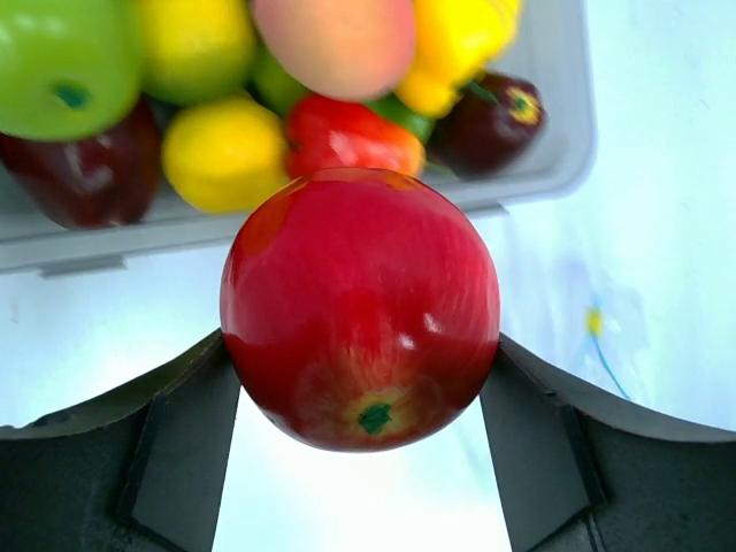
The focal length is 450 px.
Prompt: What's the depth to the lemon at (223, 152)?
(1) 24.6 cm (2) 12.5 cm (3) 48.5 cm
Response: 1

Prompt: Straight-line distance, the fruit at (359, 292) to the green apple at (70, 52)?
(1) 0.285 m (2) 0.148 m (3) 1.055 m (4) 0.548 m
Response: 2

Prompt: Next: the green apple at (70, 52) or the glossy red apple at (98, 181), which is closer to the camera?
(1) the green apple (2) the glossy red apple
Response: 1

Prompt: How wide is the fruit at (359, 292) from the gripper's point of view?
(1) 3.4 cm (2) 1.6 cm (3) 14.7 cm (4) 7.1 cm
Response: 4

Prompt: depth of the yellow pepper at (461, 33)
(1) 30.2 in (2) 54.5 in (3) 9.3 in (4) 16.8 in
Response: 3

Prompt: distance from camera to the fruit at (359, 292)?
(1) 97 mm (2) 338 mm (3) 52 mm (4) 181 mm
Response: 1

